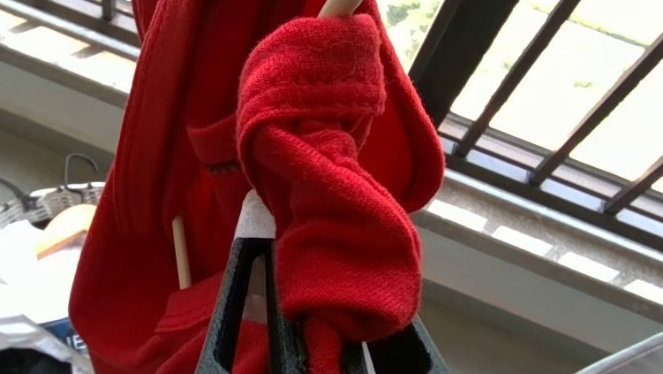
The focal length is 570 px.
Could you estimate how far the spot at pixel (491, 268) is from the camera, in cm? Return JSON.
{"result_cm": 105.9}
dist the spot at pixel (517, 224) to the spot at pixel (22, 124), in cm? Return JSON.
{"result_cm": 94.7}
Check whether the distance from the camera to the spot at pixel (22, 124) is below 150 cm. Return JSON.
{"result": true}
